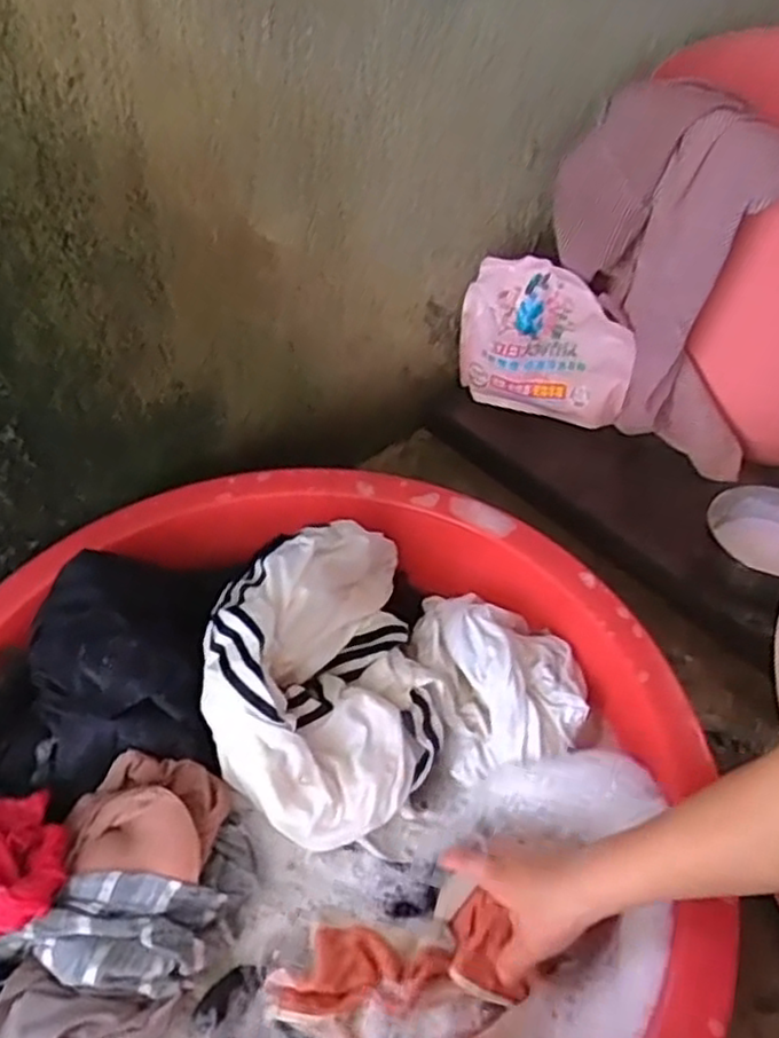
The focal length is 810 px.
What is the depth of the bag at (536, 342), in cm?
104.2
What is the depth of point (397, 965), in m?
0.616
